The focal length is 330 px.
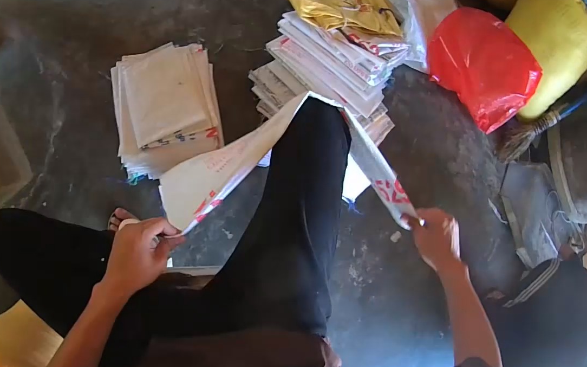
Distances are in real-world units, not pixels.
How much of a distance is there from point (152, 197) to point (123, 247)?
543 millimetres

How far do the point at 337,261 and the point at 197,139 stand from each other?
56.0 cm

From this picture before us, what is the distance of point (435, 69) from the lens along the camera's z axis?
1166mm

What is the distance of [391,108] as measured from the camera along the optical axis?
1.128 meters

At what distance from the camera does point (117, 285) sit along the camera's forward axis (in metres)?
0.386

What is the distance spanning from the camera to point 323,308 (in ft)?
1.633

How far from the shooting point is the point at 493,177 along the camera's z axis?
126.9 cm

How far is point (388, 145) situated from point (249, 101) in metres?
0.486

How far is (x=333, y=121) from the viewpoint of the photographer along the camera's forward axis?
52.5 cm

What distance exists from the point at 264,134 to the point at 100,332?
383mm

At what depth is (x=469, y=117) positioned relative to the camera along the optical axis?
1250 millimetres

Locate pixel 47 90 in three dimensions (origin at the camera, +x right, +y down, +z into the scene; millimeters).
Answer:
(-815, -340, 876)

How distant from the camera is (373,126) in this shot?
100.5 centimetres

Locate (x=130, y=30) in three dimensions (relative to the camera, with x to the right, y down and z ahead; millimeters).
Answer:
(-523, -537, 948)

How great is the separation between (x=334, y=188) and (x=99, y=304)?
0.393m

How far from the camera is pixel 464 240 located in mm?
1160

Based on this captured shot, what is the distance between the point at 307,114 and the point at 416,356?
101.1cm

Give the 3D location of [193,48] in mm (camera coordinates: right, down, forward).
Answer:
(-276, -403, 895)
